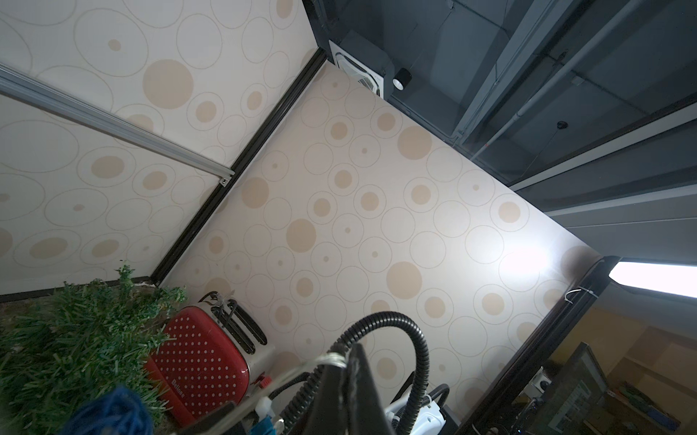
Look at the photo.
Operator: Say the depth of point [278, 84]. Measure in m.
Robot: Estimated at 0.793 m.
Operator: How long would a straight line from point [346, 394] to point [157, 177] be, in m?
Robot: It comes to 0.791 m.
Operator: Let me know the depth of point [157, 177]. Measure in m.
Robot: I'd say 0.659 m.
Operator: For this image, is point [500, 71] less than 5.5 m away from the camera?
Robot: yes
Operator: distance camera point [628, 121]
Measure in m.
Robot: The camera is 2.299 m from point [628, 121].
